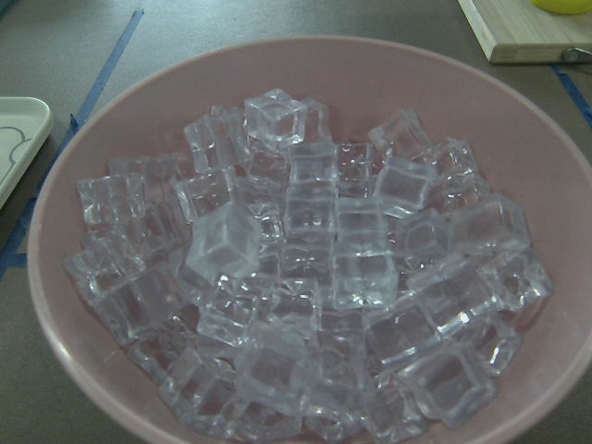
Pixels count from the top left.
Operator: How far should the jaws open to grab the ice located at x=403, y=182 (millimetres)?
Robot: 24 millimetres
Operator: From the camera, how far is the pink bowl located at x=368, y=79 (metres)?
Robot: 0.23 metres
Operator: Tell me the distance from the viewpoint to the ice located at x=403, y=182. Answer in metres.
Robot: 0.20 metres
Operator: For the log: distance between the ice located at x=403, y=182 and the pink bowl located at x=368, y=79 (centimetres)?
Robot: 7 centimetres
